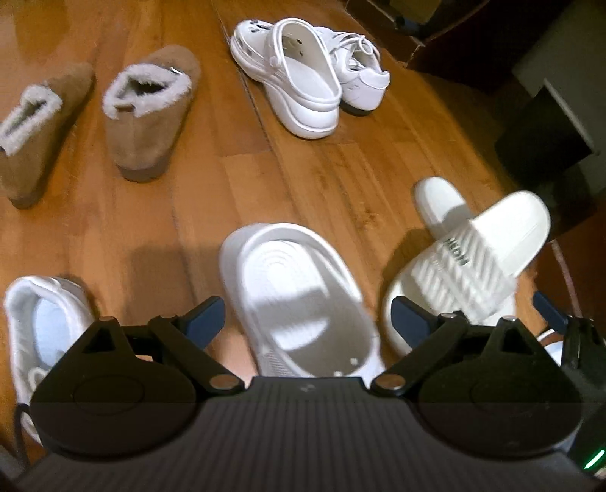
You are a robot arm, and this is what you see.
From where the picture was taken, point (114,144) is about 23 centimetres away.
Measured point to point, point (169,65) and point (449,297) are 42 centimetres apart.
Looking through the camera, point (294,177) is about 35 centimetres away.
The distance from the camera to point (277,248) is 23 centimetres.
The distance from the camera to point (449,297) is 25 centimetres.
